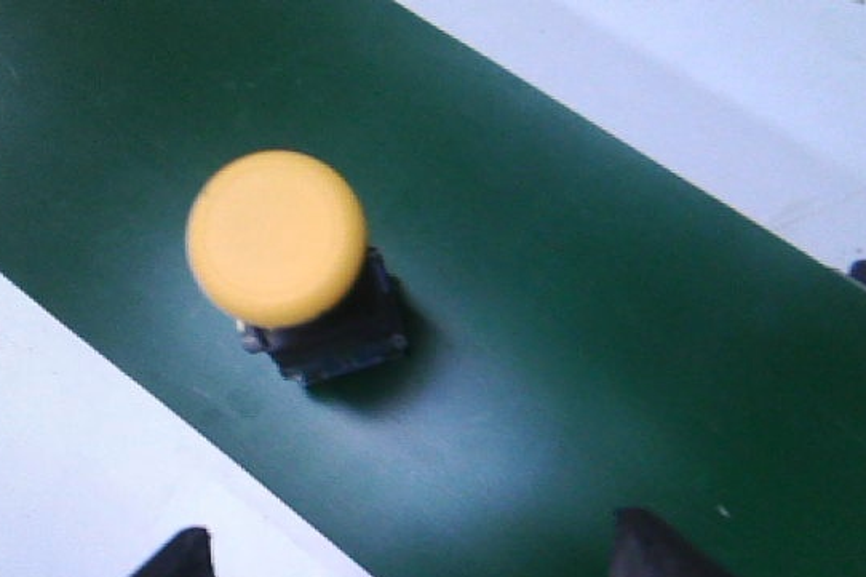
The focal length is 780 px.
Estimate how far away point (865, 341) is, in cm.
21.9
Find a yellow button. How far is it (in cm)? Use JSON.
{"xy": [277, 230], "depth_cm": 15.7}
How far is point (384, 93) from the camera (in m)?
0.248
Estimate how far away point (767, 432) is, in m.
0.217
